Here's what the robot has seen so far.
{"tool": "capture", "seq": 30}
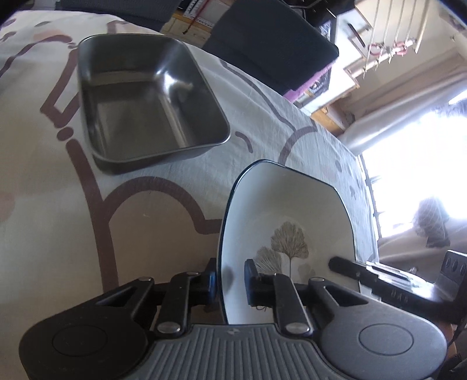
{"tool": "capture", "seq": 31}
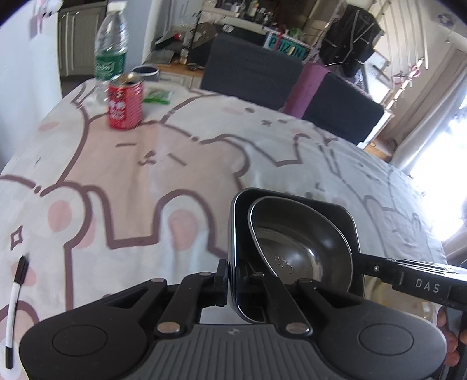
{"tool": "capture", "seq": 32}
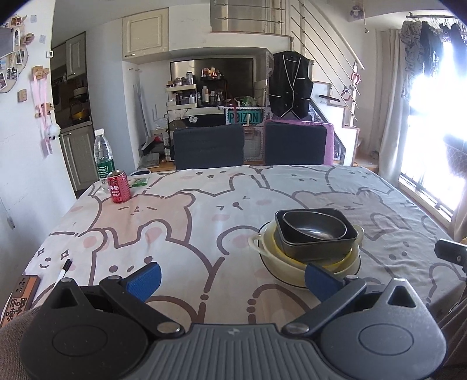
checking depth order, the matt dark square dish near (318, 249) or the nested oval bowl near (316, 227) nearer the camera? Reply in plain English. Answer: The matt dark square dish, by the look of it.
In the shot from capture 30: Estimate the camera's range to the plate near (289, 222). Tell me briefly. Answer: 19.9 centimeters from the camera.
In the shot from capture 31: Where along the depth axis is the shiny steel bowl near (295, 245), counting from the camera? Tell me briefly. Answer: 18.7 centimeters or so.
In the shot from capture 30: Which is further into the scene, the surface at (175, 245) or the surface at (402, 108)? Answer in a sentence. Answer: The surface at (402, 108) is further.
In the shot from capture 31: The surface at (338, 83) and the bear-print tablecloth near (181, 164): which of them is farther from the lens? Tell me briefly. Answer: Looks like the surface at (338, 83).
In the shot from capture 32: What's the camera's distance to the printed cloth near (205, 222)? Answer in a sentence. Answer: Its depth is about 53.4 centimeters.
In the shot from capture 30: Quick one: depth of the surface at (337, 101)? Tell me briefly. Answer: 225.2 centimeters from the camera.
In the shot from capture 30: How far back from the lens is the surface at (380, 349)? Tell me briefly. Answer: Around 4.3 centimeters.
